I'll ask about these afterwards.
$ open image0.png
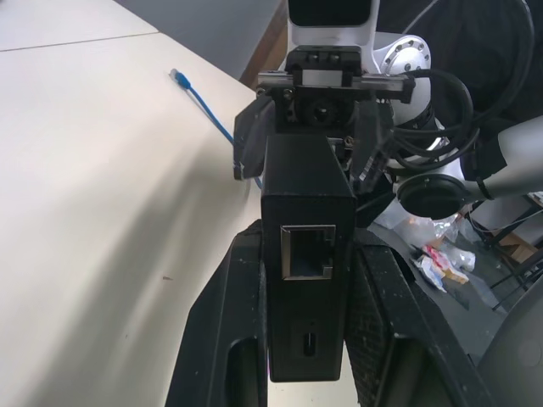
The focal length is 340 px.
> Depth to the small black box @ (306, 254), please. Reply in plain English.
Approximately 2.9 in.
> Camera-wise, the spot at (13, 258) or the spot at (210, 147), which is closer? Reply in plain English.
Closer: the spot at (13, 258)
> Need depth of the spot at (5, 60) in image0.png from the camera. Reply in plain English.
That's 11.3 in.
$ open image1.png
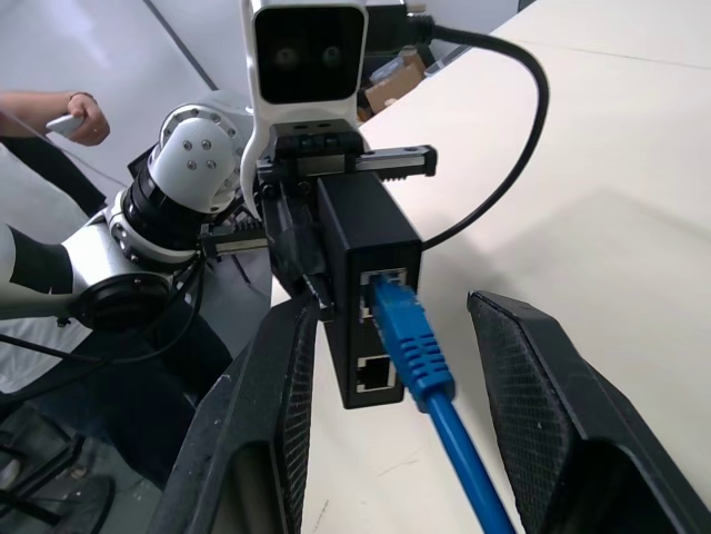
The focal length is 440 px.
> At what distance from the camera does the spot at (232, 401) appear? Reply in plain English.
Around 2.5 in.
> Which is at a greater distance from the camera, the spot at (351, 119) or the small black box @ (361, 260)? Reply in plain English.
I think the spot at (351, 119).
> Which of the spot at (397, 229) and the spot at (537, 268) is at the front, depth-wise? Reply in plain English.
I'd say the spot at (397, 229).
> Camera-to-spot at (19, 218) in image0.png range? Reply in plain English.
About 7.4 in.
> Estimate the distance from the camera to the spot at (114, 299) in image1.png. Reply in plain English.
The depth is 11.3 in.
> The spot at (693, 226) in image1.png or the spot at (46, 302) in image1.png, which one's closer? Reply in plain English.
Going with the spot at (693, 226) in image1.png.
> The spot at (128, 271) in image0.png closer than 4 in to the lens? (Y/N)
N
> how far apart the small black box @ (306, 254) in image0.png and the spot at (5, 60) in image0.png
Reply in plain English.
~13.7 in
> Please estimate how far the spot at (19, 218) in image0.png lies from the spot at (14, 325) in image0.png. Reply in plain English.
Best guess: 2.6 in.
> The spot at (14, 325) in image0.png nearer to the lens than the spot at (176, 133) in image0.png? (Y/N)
Y
